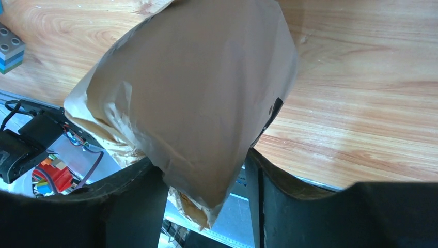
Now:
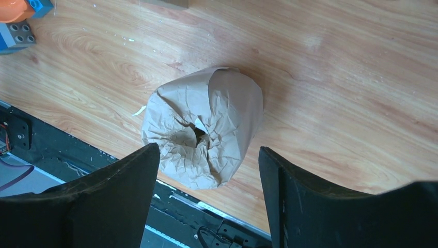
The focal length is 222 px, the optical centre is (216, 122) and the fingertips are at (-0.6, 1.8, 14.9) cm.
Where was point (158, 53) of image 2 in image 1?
[117, 2]
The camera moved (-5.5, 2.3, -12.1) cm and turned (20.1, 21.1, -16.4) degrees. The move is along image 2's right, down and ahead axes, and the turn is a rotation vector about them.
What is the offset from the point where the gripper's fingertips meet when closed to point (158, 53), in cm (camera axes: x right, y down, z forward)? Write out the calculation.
In image 1: (117, 2)
Lens distortion: small
With the camera's turn undone = (117, 2) rotated by (-20.1, -21.1, 16.4) degrees = (56, 39)
Disparity in x = 56 - 158 = -102 px
Pixels from centre = 56 - 216 = -160 px
Depth = (focal length · move right - pixels from centre · move ahead) / disparity = (222 · (-5.5) - (-160) · (-12.1)) / (-102) = (-1221 - 1936) / (-102) = -3157 / (-102) = 31.0 cm
Right of the camera = (x - centre x) · depth / focal length = (158 - 216) · 31.0 / 222 = -8.1 cm
Down from the camera = (y - centre y) · depth / focal length = (53 - 122) · 31.0 / 222 = -9.6 cm
Offset = (right, down, depth) - fingertips = (-8.1, -9.6, 31.0) - (-0.6, 1.8, 14.9) = (-7.5, -11.4, 16.1) cm
Between the fingers? no
